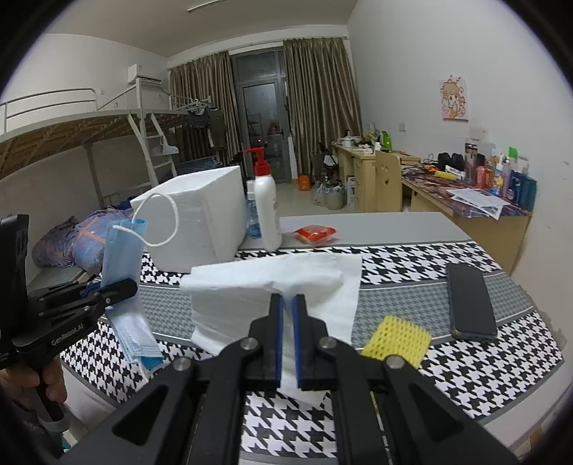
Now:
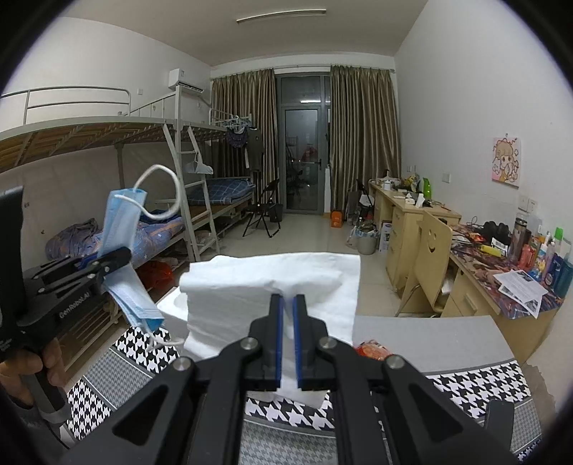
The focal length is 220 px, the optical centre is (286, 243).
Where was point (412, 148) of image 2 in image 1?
[370, 107]
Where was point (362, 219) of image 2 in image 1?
[328, 178]
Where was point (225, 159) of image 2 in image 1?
[190, 142]
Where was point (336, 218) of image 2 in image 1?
[304, 182]
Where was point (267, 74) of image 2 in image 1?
[222, 56]
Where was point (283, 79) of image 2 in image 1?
[238, 59]
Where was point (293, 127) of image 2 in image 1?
[252, 102]
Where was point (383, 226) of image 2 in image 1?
[348, 181]
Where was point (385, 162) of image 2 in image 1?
[345, 123]
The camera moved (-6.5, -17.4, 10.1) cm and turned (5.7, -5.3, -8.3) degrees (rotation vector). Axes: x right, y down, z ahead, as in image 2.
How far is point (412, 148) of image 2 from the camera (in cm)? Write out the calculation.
Match in image 1: (370, 107)
Lens distortion: too large to triangulate
Depth by eye ≈ 252.7 cm
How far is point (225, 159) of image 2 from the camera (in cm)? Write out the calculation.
Match in image 1: (190, 142)
Lens distortion: too large to triangulate
Depth by eye ≈ 372.3 cm
